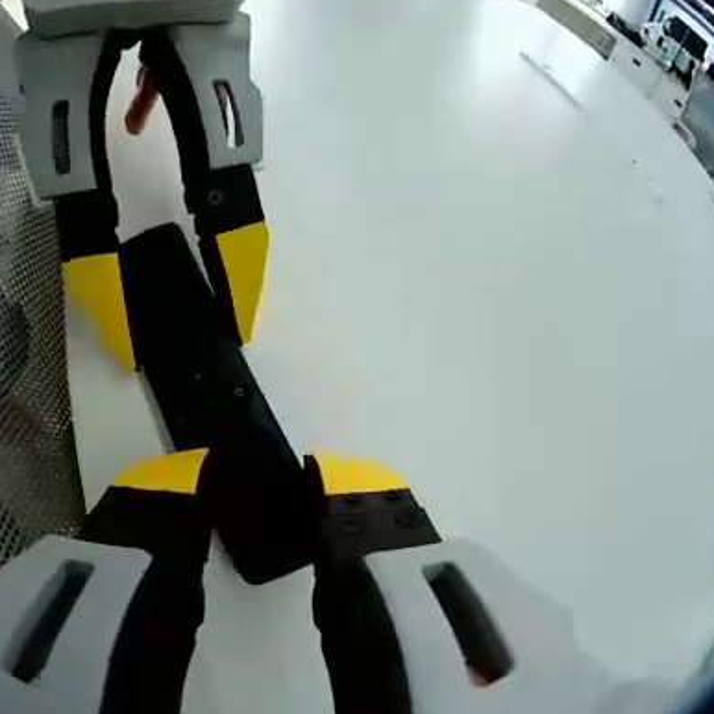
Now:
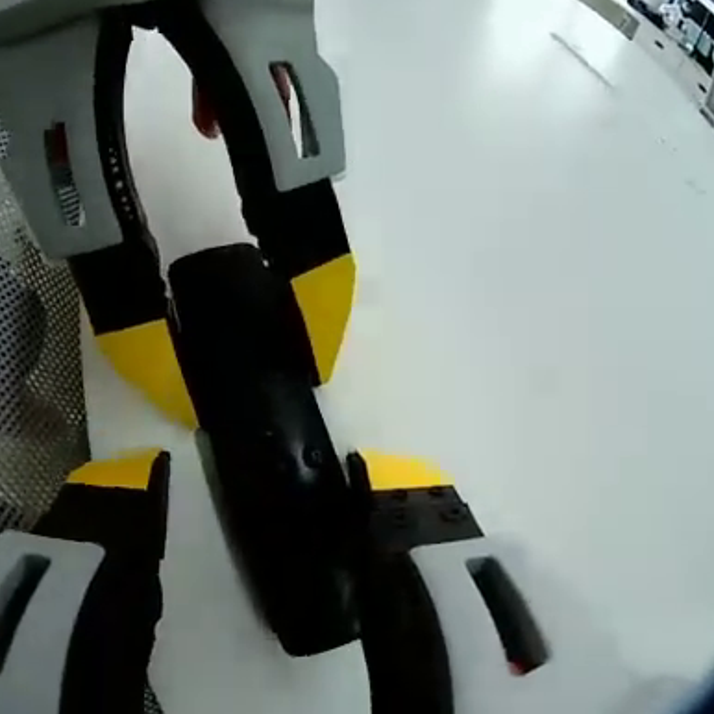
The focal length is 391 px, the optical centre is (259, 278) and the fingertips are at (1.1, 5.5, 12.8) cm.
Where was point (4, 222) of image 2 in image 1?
out of view
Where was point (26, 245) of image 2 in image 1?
[10, 256]
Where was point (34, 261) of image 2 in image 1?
[17, 273]
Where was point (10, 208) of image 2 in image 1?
out of view
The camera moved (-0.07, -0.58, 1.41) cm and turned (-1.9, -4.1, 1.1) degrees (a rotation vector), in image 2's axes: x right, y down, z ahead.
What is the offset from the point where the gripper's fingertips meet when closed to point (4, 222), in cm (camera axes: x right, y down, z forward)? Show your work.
In image 1: out of view, so can't triangulate
Depth by eye: about 15.6 cm
Right of the camera: about -12.1 cm
Down from the camera: about -2.6 cm
From the fingertips = (right, down, depth) - fingertips = (-12.1, -2.6, 15.6) - (1.1, 5.5, 12.8) = (-13.2, -8.1, 2.8) cm
Would closing now pinch that exact spot? no
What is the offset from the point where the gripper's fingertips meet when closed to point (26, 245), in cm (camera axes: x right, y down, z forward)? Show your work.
In image 1: (10, 256)
Lens distortion: too large to triangulate
Depth by eye: about 15.9 cm
Right of the camera: about -10.8 cm
Down from the camera: about -1.6 cm
From the fingertips = (right, down, depth) - fingertips = (-10.8, -1.6, 15.9) - (1.1, 5.5, 12.8) = (-11.9, -7.1, 3.1) cm
Would closing now pinch that exact spot? no
